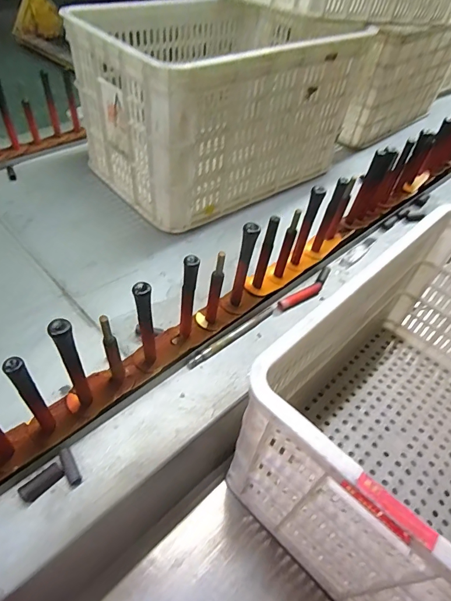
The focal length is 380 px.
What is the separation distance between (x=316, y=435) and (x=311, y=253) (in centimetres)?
42.5

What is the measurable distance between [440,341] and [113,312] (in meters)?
0.672

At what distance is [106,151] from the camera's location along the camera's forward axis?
80.1 cm

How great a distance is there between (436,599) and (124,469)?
0.341m

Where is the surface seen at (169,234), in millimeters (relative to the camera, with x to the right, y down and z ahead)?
(-112, -129, 759)

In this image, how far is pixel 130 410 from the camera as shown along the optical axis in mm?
481

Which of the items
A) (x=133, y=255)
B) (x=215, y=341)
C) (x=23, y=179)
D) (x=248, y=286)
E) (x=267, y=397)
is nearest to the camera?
(x=267, y=397)

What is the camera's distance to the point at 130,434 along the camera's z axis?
459mm

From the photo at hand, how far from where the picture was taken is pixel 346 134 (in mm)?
1109

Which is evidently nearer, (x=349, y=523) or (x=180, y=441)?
(x=349, y=523)

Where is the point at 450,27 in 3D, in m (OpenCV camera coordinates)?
(0.635, -0.769, 1.157)

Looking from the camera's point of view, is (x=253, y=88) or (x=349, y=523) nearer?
(x=349, y=523)

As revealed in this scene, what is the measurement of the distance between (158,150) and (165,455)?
0.487m

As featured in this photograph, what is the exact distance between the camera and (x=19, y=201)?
0.779m

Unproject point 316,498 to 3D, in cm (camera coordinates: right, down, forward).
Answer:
(10.1, 22.3, 41.5)

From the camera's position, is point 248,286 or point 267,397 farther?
point 248,286

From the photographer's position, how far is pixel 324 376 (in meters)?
0.763

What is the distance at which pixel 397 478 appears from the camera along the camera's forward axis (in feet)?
2.035

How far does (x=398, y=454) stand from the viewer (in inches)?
25.59

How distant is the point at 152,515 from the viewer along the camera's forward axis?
541 mm

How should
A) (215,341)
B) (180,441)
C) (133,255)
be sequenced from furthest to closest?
1. (133,255)
2. (215,341)
3. (180,441)

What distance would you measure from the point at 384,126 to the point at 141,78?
2.790ft

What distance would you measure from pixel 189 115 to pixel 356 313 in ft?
1.324
